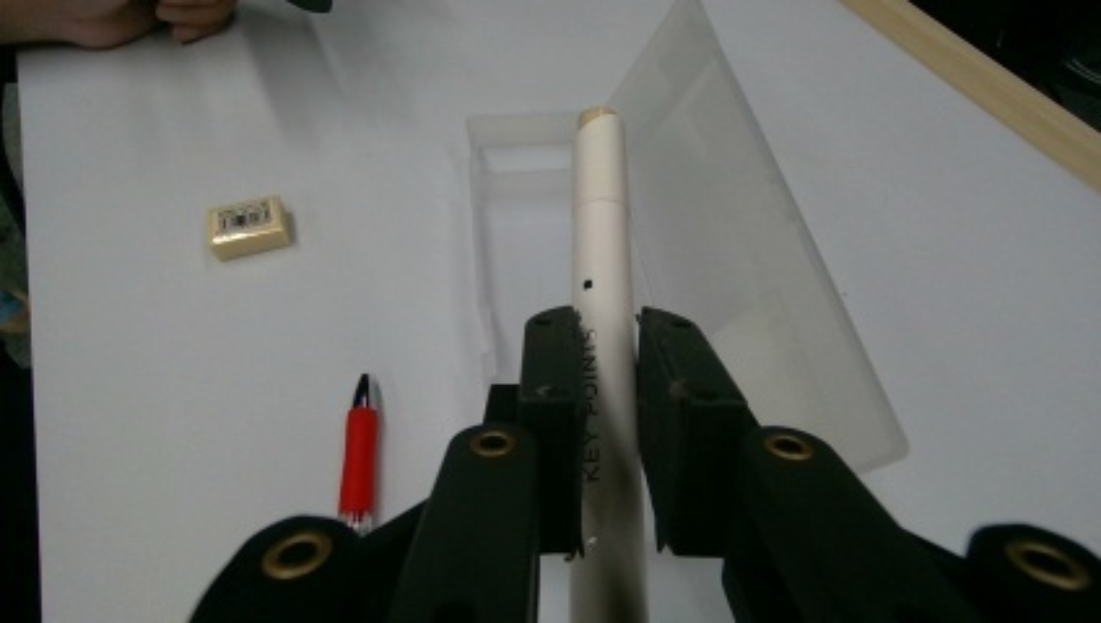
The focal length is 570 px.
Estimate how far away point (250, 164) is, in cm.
29.3
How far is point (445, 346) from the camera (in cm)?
24.1
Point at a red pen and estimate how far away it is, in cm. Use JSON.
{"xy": [362, 434], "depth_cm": 21.0}
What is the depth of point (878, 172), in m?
0.309
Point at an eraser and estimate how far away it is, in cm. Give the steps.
Position in the image: (245, 227)
Edges: (209, 236), (285, 219)
Apparent size = sqrt((285 - 209)^2 + (236 - 219)^2) = 78 px
Physical size ≈ 3.3 cm
Depth = focal length * physical size / apparent size = 570 * 3.3 / 78 = 24.1 cm
